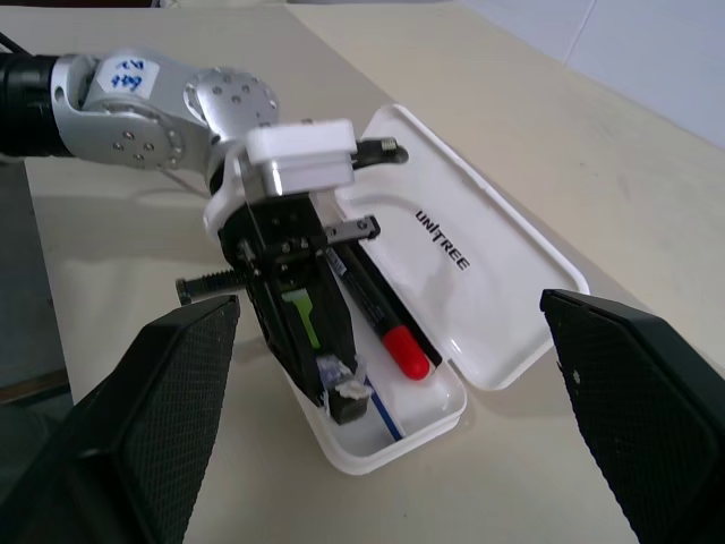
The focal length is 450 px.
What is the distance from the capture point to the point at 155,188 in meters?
0.363

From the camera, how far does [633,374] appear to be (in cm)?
7.0

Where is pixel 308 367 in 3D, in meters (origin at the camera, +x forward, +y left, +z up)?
(0.199, 0.021, -0.043)

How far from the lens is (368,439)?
0.798ft

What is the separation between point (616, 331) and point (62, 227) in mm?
360

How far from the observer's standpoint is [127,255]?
314mm

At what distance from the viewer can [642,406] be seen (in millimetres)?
68

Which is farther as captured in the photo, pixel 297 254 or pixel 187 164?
pixel 187 164

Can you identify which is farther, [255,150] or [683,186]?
[683,186]

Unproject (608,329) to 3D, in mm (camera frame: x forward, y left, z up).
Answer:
(77, -44, -10)

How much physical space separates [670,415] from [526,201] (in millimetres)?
389

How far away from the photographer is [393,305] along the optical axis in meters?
0.284

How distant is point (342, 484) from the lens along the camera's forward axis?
0.228 m

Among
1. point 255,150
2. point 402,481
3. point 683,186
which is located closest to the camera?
point 255,150

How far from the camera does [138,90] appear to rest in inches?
8.93

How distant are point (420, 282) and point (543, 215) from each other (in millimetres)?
185

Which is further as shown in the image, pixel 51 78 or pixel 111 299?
pixel 111 299

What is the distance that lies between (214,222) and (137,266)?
0.112 m

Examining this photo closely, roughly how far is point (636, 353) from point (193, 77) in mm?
245

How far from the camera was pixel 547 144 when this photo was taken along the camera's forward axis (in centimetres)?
50.0

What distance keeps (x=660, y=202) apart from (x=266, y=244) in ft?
1.399

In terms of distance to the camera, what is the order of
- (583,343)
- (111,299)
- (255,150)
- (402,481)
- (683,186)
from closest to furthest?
(583,343) → (255,150) → (402,481) → (111,299) → (683,186)

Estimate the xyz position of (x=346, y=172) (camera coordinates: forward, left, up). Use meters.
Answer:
(0.206, 0.005, 0.046)
